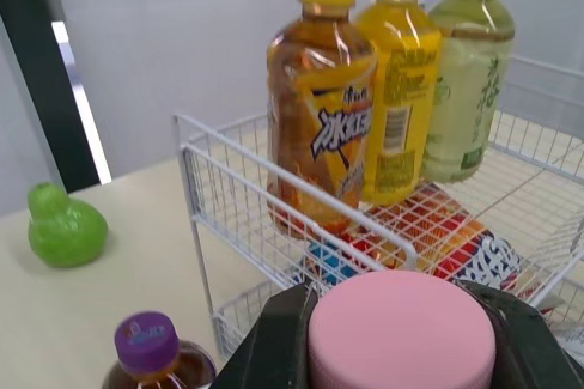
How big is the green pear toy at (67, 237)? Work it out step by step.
Physical size: about 7.5 cm
Opposite edges: (67, 195), (67, 267)
Size in pixels = 267 - 195 = 72 px
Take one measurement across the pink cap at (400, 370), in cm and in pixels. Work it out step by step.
Physical size: about 2.8 cm
Opposite edges: (310, 370), (492, 370)
Size in pixels = 492 - 310 = 182 px
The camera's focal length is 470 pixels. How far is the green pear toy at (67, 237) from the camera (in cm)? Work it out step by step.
Depth = focal length * physical size / size in pixels = 470 * 7.5 / 72 = 49.0 cm
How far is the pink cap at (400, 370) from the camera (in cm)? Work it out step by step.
Depth = focal length * physical size / size in pixels = 470 * 2.8 / 182 = 7.2 cm
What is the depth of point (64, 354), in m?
0.406
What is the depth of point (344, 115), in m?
0.249
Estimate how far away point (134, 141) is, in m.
0.818
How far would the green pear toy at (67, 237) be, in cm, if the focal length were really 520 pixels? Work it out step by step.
Depth = focal length * physical size / size in pixels = 520 * 7.5 / 72 = 54.2 cm
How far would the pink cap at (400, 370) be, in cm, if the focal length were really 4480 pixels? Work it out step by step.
Depth = focal length * physical size / size in pixels = 4480 * 2.8 / 182 = 68.9 cm
